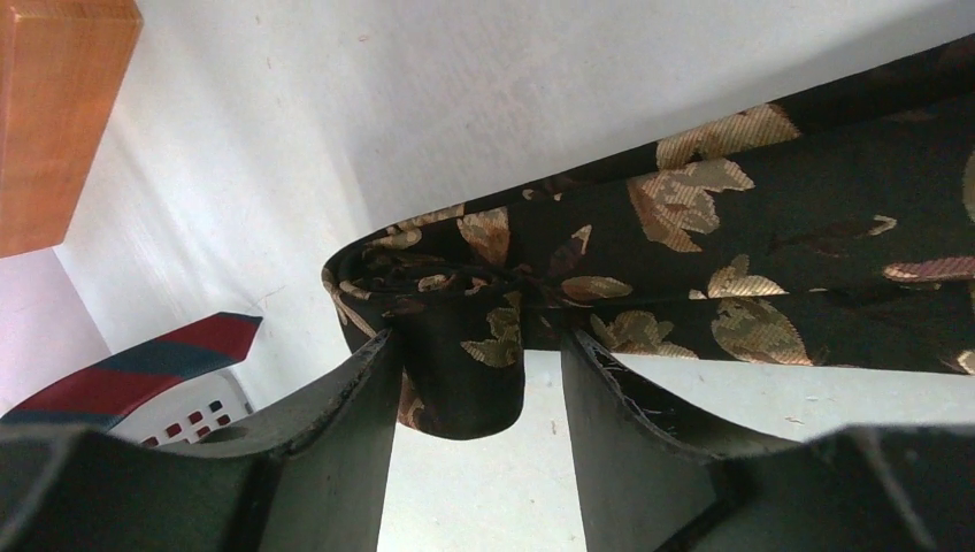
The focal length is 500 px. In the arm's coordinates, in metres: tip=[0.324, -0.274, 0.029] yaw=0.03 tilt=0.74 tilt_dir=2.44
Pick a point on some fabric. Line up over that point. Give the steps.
Fabric: pixel (92, 397)
Where the gripper would land: (482, 335)
Offset right in the picture ≈ -0.184 m
Offset up in the picture ≈ -0.067 m
Picture right, in the arm's axes = (cos(yaw), sin(yaw)) = (cos(0.03), sin(0.03)) = (1.000, 0.030)
Picture up, in the arm's axes = (-sin(yaw), cos(yaw)) = (-0.030, 1.000)
Move = offset right × picture right + offset up × picture up = -0.184 × (1.000, 0.030) + (-0.067) × (-0.030, 1.000) = (-0.182, -0.073) m
Target = tip + move = (0.324, -0.274) + (-0.182, -0.073) = (0.142, -0.347) m
Length of the move = √((-0.182)² + (-0.073)²) = 0.196 m
Lined up before moving (within 0.02 m)? 0.196 ≥ 0.02, so no
